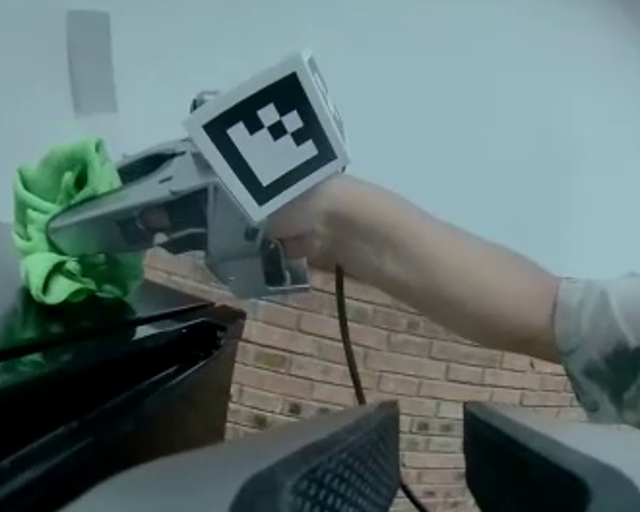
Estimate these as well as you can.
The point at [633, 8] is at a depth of 0.59 metres.
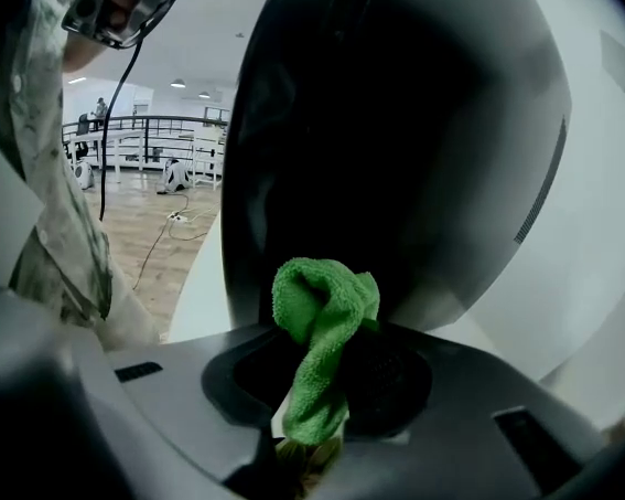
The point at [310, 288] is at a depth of 0.09 metres.
